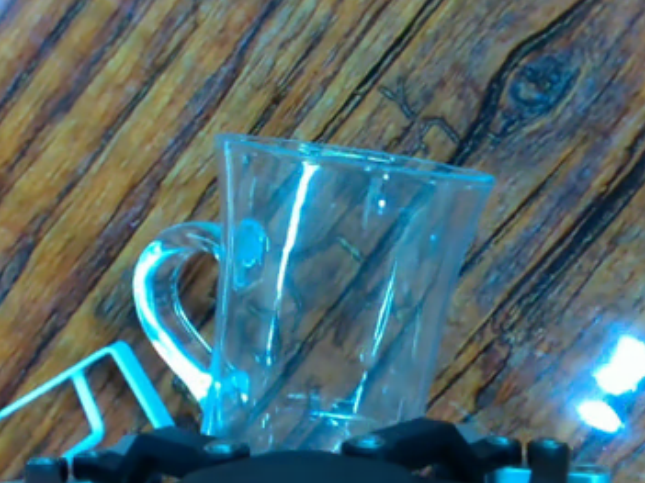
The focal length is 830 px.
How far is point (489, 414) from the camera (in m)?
0.312
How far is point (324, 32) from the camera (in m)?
0.315
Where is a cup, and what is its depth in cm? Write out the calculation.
Location: (337, 243)
Edges: (150, 246), (440, 333)
Apparent size = sqrt((440 - 150)**2 + (333 - 246)**2) = 303 px
Actual size ~ 11.0 cm
Distance from the camera = focal length * actual size / apparent size = 830 * 11.0 / 303 = 30.1 cm
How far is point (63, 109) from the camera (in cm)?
32.9
